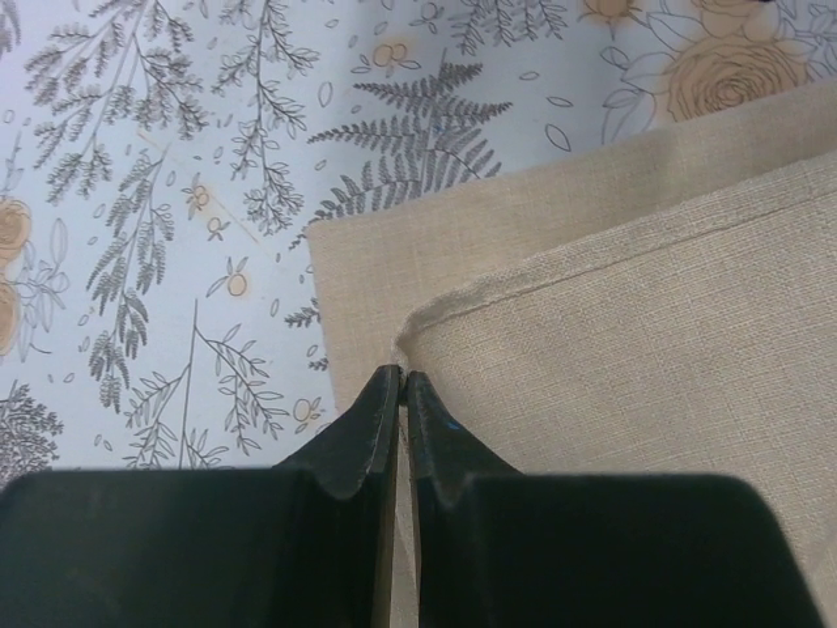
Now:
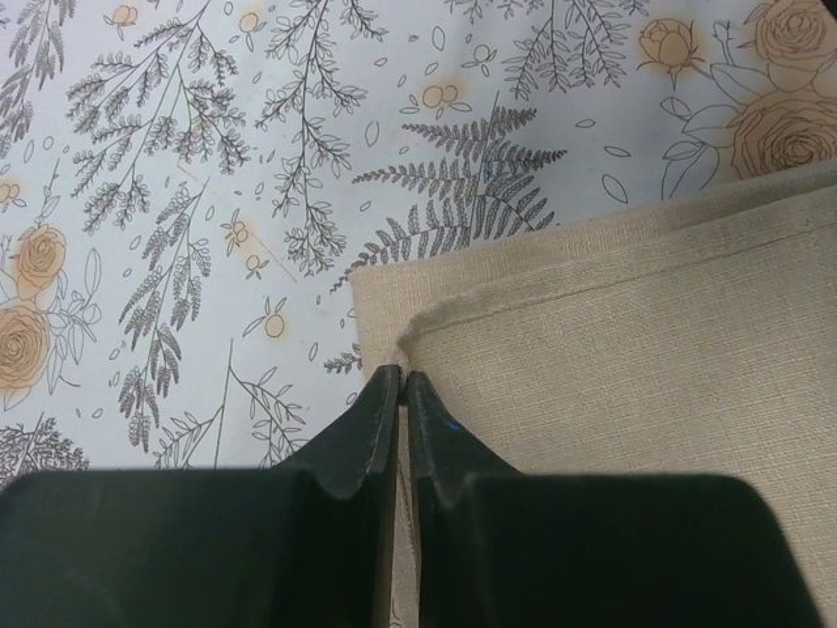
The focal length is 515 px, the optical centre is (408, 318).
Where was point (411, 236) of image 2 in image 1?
[365, 192]
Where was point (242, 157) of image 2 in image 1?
[200, 123]
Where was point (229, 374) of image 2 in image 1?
[195, 334]
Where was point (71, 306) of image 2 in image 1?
[39, 276]
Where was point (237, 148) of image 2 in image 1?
[195, 114]
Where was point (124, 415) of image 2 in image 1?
[95, 378]
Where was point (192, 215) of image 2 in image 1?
[154, 181]
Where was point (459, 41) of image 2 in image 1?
[407, 0]
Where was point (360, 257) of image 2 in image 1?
[316, 214]
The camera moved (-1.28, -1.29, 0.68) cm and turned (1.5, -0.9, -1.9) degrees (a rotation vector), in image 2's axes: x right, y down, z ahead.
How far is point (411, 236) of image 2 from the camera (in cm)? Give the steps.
Match in image 1: (365, 192)
Lens distortion: small
With the camera's turn undone = (365, 192) rotated by (-1.5, 0.9, 1.9) degrees = (377, 205)
Shift in x = 377 - 411 = -34 px
Pixels from centre = 377 - 408 = -31 px
Depth = (focal length * move right - pixels from centre * move ahead) / shift = (515 * (-1.28) - (-31) * 0.68) / (-34) = (-659.2 - (-21.08)) / (-34) = -638.12 / (-34) = 18.8 cm
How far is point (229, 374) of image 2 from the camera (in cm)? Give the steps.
Match in image 1: (195, 334)
Lens distortion: small
With the camera's turn undone = (195, 334) rotated by (-1.5, 0.9, 1.9) degrees = (204, 340)
Shift in y = 340 - 374 = -34 px
Pixels from centre = 340 - 318 = 22 px
Depth = (focal length * move down - pixels from centre * move ahead) / shift = (515 * (-1.29) - 22 * 0.68) / (-34) = (-664.35 - 14.96) / (-34) = -679.31 / (-34) = 20.0 cm
